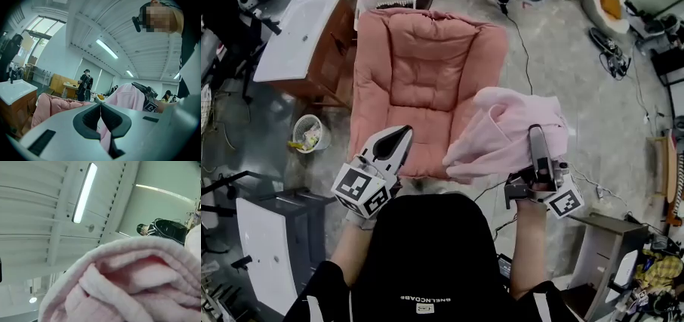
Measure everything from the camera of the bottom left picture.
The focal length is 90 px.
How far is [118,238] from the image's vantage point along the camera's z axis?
10.667ft

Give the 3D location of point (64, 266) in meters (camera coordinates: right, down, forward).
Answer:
(-0.894, 0.617, 2.103)

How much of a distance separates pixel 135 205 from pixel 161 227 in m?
2.12

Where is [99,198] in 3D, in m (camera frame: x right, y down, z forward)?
(0.000, -1.249, 2.615)

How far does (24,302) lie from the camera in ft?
11.69

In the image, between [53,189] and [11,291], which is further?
[11,291]

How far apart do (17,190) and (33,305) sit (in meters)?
6.86

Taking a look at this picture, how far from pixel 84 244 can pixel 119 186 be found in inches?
92.89

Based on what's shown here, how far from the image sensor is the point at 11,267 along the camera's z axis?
4.145 ft

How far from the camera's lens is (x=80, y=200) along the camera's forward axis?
168.6 cm

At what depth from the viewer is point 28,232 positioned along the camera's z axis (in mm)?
1416

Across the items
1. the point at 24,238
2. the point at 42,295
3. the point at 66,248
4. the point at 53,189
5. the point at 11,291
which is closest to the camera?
the point at 24,238

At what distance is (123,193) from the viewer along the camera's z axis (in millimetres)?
3099

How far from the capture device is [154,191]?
2.76m

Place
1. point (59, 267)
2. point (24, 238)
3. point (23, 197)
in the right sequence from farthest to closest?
point (59, 267)
point (24, 238)
point (23, 197)

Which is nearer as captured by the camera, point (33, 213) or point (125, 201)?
point (33, 213)

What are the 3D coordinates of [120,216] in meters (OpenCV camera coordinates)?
(0.719, -0.868, 3.294)

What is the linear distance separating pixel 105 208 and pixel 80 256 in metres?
1.75

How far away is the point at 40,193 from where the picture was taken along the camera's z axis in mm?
1379

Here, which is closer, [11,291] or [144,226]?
[144,226]

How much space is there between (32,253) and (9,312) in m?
5.63

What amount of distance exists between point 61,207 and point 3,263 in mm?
1558

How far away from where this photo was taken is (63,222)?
5.678 ft
